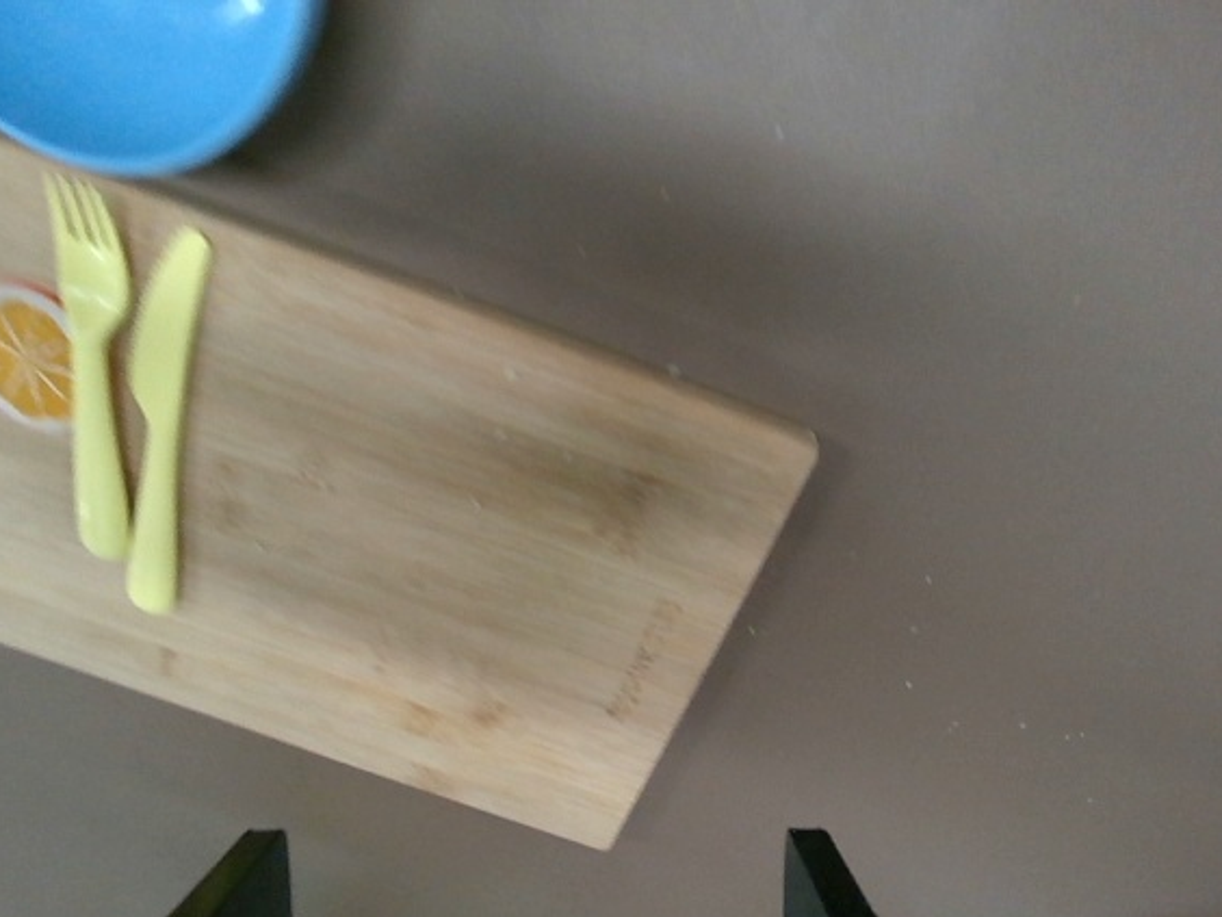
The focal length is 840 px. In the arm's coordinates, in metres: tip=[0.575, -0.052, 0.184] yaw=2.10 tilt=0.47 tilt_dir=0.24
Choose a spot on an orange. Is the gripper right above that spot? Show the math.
Orange: pixel (9, 324)
Spot straight below the gripper: (628, 455)
Offset right in the image: about -0.237 m
Offset up in the image: about 0.047 m
Image right, in the arm's axes = (cos(yaw), sin(yaw)) = (cos(2.10), sin(2.10)) = (-0.505, 0.863)
Image up, in the arm's axes = (-sin(yaw), cos(yaw)) = (-0.863, -0.505)
Move = offset right * image right + offset up * image up = -0.237 * (-0.505, 0.863) + 0.047 * (-0.863, -0.505) = (0.079, -0.228) m
Target = tip + move = (0.575, -0.052) + (0.079, -0.228) = (0.654, -0.280) m
Distance to move = sqrt(0.079^2 + (-0.228)^2) = 0.241 m
Lined up (within 0.02 m)? 0.241 >= 0.02, so no
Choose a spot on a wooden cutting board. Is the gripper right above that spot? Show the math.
Wooden cutting board: pixel (477, 536)
Spot straight below the gripper: (628, 455)
Offset right in the image: about -0.061 m
Offset up in the image: about -0.039 m
Image right, in the arm's axes = (cos(yaw), sin(yaw)) = (cos(2.10), sin(2.10)) = (-0.505, 0.863)
Image up, in the arm's axes = (-sin(yaw), cos(yaw)) = (-0.863, -0.505)
Move = offset right * image right + offset up * image up = -0.061 * (-0.505, 0.863) + (-0.039) * (-0.863, -0.505) = (0.064, -0.033) m
Target = tip + move = (0.575, -0.052) + (0.064, -0.033) = (0.639, -0.085) m
Distance to move = sqrt(0.064^2 + (-0.033)^2) = 0.072 m
Lined up (within 0.02 m)? 0.072 >= 0.02, so no
